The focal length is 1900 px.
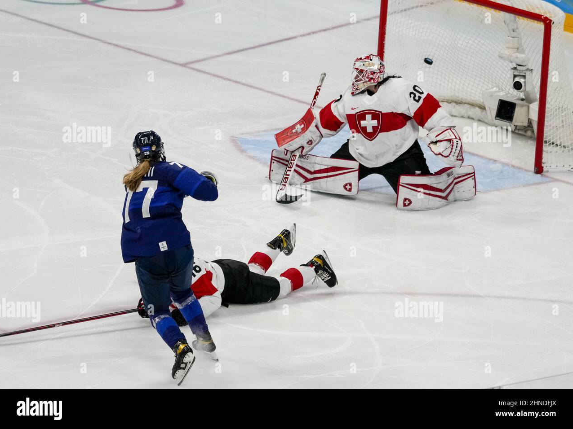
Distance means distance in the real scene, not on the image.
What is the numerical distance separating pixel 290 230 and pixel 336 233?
112 cm

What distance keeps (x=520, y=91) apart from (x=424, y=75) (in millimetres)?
1485

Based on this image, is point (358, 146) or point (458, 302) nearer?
point (458, 302)

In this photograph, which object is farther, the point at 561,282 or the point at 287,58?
the point at 287,58

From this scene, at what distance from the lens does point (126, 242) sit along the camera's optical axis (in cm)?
732

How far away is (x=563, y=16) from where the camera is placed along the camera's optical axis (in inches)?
495

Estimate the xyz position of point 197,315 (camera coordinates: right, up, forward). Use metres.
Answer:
(-0.35, -0.40, 7.57)

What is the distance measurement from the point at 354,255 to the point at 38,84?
230 inches

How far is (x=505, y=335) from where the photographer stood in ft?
27.2

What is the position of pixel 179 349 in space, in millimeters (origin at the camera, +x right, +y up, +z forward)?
(-400, -508, 7125)

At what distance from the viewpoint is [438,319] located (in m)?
8.57

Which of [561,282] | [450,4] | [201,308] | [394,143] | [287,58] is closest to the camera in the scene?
[201,308]

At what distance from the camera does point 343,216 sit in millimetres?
10945

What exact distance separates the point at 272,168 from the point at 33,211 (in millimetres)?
1817

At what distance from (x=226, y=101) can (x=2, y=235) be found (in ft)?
16.6

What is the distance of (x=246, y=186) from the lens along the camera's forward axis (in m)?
11.7

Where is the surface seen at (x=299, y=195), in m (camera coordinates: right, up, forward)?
(0.08, 0.11, 11.38)

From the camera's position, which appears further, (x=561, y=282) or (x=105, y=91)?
(x=105, y=91)

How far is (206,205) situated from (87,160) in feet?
4.96

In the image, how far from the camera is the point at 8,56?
16.4 metres

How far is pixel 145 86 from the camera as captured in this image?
15.2 metres

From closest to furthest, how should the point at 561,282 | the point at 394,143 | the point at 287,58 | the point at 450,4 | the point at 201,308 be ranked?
1. the point at 201,308
2. the point at 561,282
3. the point at 394,143
4. the point at 450,4
5. the point at 287,58

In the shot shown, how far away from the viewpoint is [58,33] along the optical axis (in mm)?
17828
